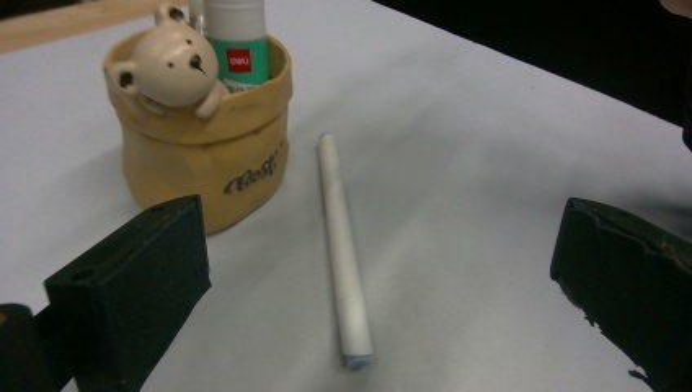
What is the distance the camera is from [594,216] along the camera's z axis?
0.247 ft

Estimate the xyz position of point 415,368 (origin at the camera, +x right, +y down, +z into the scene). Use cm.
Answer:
(3.1, 7.6, 15.4)

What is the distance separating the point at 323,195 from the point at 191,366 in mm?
108

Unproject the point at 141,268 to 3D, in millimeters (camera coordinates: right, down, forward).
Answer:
(-37, 13, 64)

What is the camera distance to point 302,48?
1.093 ft

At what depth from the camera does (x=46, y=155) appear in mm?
200

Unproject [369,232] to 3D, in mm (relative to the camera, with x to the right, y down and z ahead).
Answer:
(14, 21, 201)

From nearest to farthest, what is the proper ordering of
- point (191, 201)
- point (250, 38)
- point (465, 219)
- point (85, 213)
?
point (191, 201) → point (250, 38) → point (85, 213) → point (465, 219)

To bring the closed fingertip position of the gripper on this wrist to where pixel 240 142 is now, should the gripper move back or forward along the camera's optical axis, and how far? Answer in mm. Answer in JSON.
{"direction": "forward", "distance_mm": 39}

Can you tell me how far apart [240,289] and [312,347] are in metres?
0.04

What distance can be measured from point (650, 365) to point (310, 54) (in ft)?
1.05

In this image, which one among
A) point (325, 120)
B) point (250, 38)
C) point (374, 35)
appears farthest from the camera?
point (374, 35)

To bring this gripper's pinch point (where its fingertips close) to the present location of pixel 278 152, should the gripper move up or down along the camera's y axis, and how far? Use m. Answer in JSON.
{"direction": "up", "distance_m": 0.029}

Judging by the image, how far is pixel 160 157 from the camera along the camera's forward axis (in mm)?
146

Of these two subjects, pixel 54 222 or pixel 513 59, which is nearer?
pixel 54 222

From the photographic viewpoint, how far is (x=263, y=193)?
0.19 meters

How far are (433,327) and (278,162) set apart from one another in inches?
4.46

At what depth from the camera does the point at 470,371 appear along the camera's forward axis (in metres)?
0.16

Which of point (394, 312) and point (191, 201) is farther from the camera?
point (394, 312)

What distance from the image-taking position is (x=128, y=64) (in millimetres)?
109

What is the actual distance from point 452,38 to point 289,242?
1.092 feet

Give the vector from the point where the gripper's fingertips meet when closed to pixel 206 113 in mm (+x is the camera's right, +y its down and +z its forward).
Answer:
(-61, -37, 16)

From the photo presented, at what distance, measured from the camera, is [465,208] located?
22.6 cm

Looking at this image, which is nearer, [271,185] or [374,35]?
[271,185]

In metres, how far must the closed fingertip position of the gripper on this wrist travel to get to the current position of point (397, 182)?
0.12

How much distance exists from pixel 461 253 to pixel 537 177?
0.348ft

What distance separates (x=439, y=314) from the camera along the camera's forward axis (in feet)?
0.57
